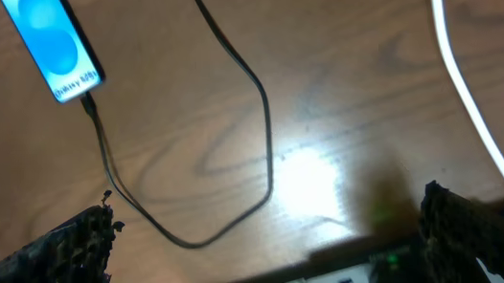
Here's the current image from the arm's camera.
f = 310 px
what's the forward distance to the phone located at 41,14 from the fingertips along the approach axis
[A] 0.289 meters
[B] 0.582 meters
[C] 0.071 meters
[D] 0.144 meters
[A] 0.289 meters
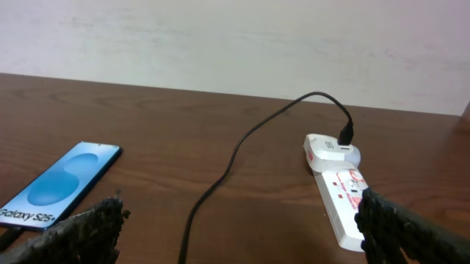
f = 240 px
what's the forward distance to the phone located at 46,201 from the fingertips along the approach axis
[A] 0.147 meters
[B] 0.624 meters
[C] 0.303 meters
[A] 0.147 meters
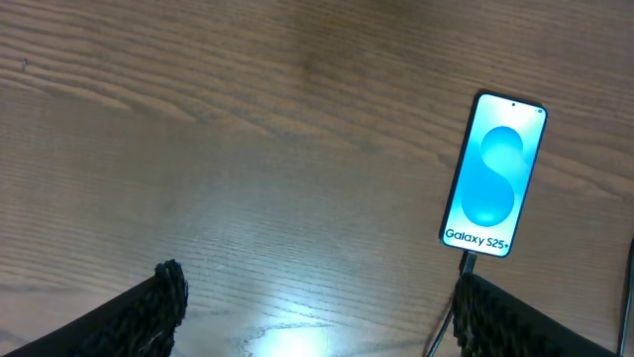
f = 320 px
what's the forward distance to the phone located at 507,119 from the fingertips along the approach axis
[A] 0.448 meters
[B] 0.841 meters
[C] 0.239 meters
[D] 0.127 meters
[C] 0.239 meters
